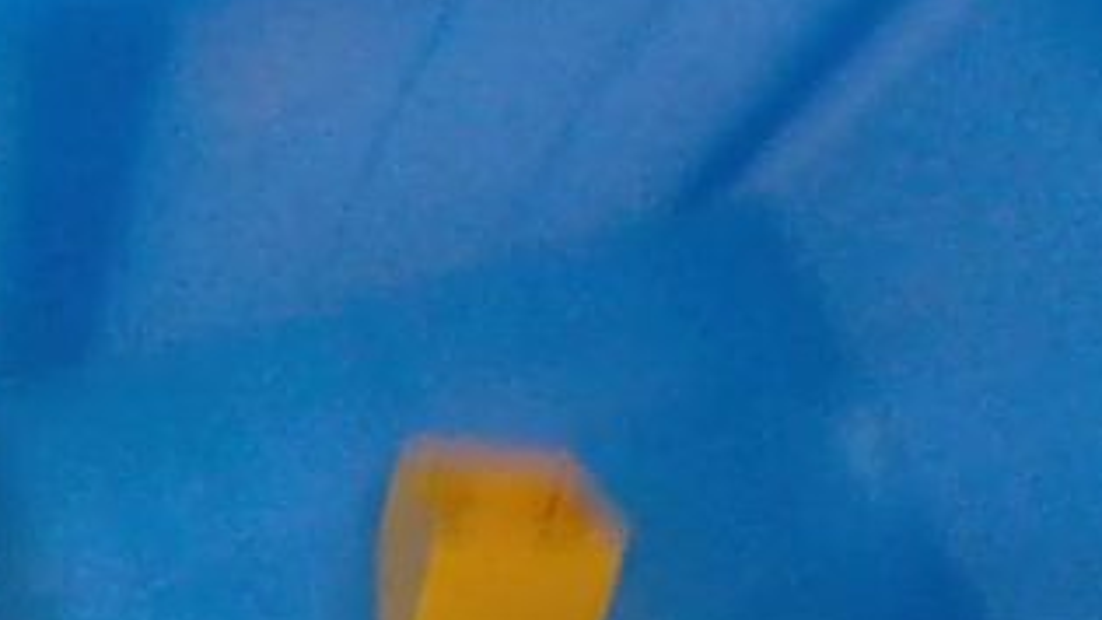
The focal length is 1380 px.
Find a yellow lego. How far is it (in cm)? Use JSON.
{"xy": [495, 551], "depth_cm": 21.5}
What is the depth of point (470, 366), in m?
0.261
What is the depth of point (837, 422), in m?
0.292
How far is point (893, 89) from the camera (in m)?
0.270
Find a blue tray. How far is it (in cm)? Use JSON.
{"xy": [36, 243], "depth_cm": 17.9}
